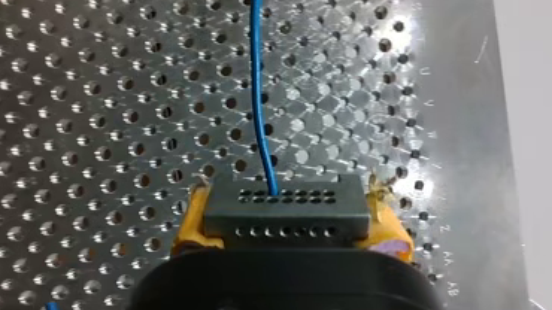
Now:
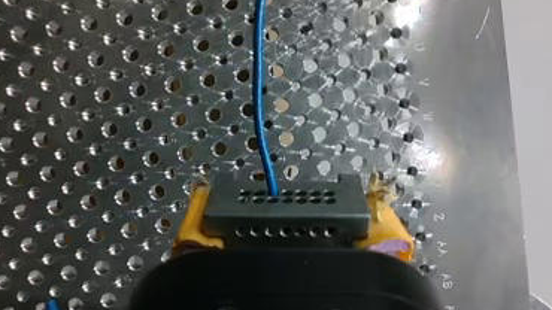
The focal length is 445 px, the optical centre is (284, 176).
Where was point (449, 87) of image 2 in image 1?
[451, 108]
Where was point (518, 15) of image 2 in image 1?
[511, 43]
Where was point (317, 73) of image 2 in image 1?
[331, 95]
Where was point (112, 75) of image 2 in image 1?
[140, 97]
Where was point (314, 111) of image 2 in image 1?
[327, 130]
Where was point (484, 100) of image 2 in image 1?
[483, 120]
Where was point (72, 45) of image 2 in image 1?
[103, 69]
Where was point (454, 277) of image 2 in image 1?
[459, 285]
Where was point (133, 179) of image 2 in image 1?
[158, 194]
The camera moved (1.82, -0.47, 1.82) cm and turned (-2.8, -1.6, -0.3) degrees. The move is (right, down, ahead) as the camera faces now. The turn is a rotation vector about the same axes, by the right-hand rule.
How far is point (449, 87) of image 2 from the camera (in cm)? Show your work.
In image 1: (451, 108)
Lens distortion: small
Corrected for the turn = (451, 108) rotated by (2.8, 1.6, 0.3) degrees = (467, 86)
Disparity in x = 467 - 449 = 18 px
Pixels from centre = 467 - 284 = 183 px
Depth = (focal length · move right - pixels from centre · move ahead) / disparity = (445 · 1.82 - 183 · 1.82) / 18 = (809.9 - 333.06) / 18 = 476.84 / 18 = 26.5 cm
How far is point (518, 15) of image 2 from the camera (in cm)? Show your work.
In image 1: (511, 43)
Lens distortion: small
Corrected for the turn = (511, 43) rotated by (2.8, 1.6, 0.3) degrees = (532, 18)
Disparity in x = 532 - 518 = 14 px
Pixels from centre = 532 - 284 = 248 px
Depth = (focal length · move right - pixels from centre · move ahead) / disparity = (445 · 1.82 - 248 · 1.82) / 14 = (809.9 - 451.36) / 14 = 358.54 / 14 = 25.6 cm
